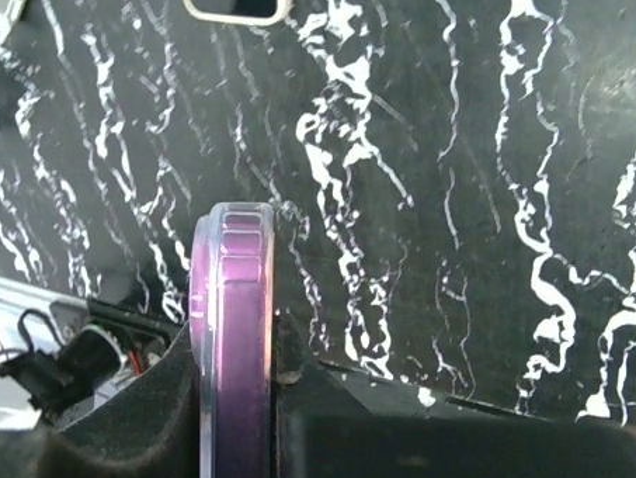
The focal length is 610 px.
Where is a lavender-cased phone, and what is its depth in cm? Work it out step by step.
Location: (233, 232)
Opposite edges: (201, 391), (268, 393)
Size in pixels = √((268 − 201)² + (393 − 391)²) = 67 px
Real size ≈ 1.0 cm
Distance = focal length × real size / size in pixels = 610 × 1.0 / 67 = 9.1 cm
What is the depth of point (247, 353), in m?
0.095
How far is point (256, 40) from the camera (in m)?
0.386
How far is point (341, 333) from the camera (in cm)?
48.4
